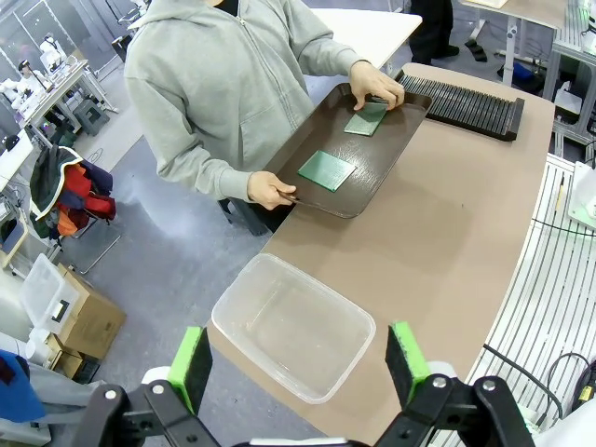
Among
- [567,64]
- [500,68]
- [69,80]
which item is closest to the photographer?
[567,64]

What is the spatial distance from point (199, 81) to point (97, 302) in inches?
66.21

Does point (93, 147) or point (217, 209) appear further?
point (93, 147)

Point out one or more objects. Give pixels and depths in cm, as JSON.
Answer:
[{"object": "box", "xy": [317, 291], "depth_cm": 73.2}, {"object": "PCBs", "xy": [326, 169], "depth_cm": 75.0}]

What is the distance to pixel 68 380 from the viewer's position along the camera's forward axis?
4.814ft

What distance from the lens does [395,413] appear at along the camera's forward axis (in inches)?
23.23

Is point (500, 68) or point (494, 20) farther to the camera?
point (494, 20)

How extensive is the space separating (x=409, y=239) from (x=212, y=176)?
490 mm

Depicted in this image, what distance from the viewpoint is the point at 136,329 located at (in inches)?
76.20

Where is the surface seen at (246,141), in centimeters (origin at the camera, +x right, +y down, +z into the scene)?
(-12.9, -21.4, 80.2)

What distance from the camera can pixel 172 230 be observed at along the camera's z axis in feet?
7.564

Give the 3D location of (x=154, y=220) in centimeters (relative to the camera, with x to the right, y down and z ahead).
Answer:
(-111.2, -5.9, 242.1)

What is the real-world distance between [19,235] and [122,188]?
109.6 centimetres

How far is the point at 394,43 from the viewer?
126.5 centimetres

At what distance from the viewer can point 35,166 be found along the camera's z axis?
71.70 inches

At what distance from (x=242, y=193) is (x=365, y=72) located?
0.417m

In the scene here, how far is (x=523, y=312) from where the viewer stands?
28.18 inches

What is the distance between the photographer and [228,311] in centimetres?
75.2
